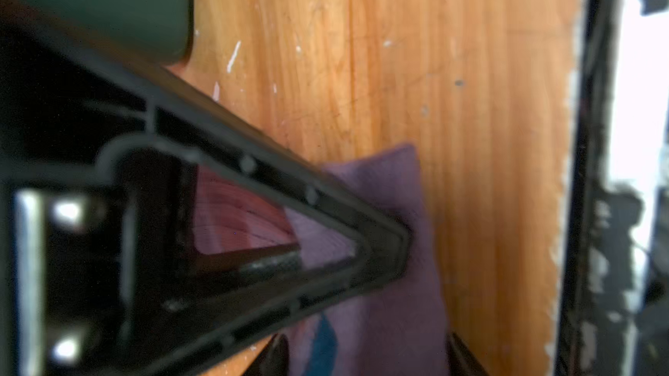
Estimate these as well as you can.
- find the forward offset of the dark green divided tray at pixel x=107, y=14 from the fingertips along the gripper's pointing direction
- 9 centimetres.
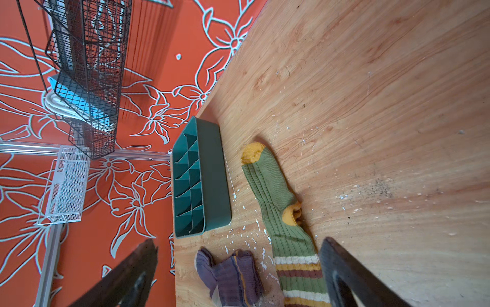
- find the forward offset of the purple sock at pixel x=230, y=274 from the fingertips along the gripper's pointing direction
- 19 centimetres.
